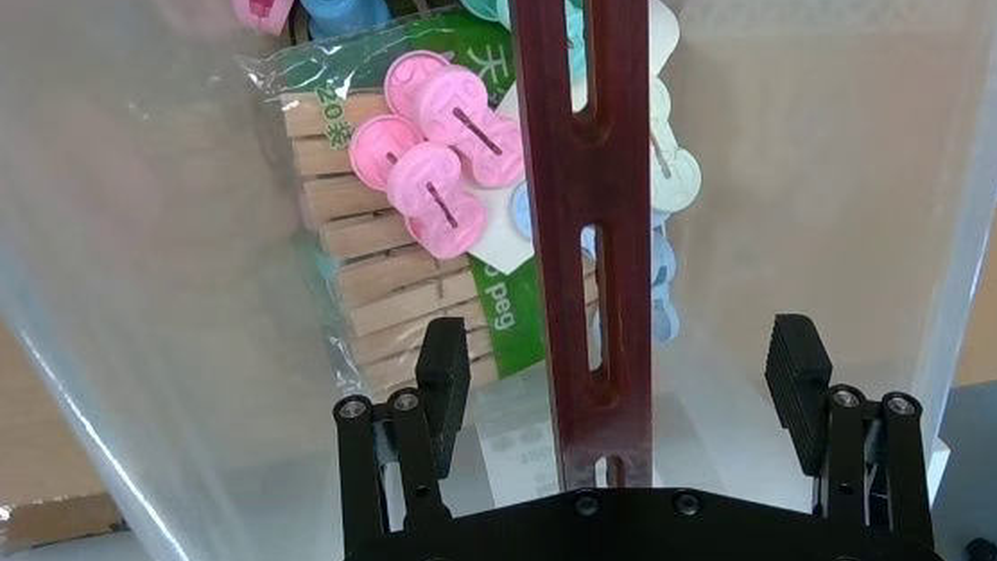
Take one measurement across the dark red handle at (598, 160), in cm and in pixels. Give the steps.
Real size ≈ 1.9 cm
Edges: (525, 162), (650, 160)
Size in pixels = √((650 - 525)² + (162 - 160)²) = 125 px
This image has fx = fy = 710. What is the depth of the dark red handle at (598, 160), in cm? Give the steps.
Depth = focal length · real size / size in pixels = 710 · 1.9 / 125 = 10.8 cm
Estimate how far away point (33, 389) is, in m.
0.288
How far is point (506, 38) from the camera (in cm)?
23.4
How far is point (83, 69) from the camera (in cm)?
23.1
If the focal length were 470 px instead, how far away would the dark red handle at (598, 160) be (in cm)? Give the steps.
Depth = focal length · real size / size in pixels = 470 · 1.9 / 125 = 7.1 cm
